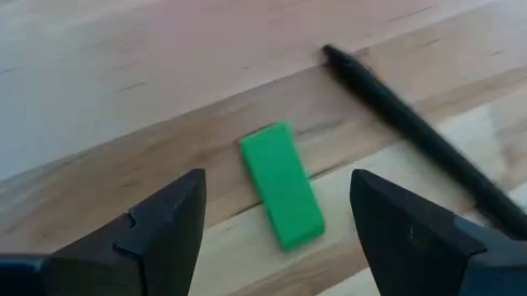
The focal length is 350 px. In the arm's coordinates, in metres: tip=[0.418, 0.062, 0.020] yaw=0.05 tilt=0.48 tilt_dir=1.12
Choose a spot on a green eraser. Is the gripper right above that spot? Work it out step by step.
Green eraser: at (282, 186)
Where the gripper would land: (262, 180)
Offset right in the image: about 0.008 m
Offset up in the image: about -0.002 m
Image right, in the arm's axes = (cos(yaw), sin(yaw)) = (cos(0.05), sin(0.05)) = (0.999, 0.050)
Image up, in the arm's axes = (-sin(yaw), cos(yaw)) = (-0.050, 0.999)
Move = offset right * image right + offset up * image up = 0.008 * (0.999, 0.050) + (-0.002) * (-0.050, 0.999) = (0.008, -0.002) m
New position = tip + move = (0.418, 0.062) + (0.008, -0.002) = (0.426, 0.060) m
Distance to move = sqrt(0.008^2 + (-0.002)^2) = 0.008 m
Lined up (within 0.02 m)? 0.008 < 0.02, so yes
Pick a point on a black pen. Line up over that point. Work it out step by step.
Black pen: at (434, 146)
Where the gripper would land: (262, 180)
Offset right in the image: about 0.077 m
Offset up in the image: about 0.013 m
Image right, in the arm's axes = (cos(yaw), sin(yaw)) = (cos(0.05), sin(0.05)) = (0.999, 0.050)
Image up, in the arm's axes = (-sin(yaw), cos(yaw)) = (-0.050, 0.999)
Move = offset right * image right + offset up * image up = 0.077 * (0.999, 0.050) + 0.013 * (-0.050, 0.999) = (0.076, 0.017) m
New position = tip + move = (0.418, 0.062) + (0.076, 0.017) = (0.494, 0.079) m
Distance to move = sqrt(0.076^2 + 0.017^2) = 0.078 m
Lined up before moving (within 0.02 m)? 0.078 >= 0.02, so no
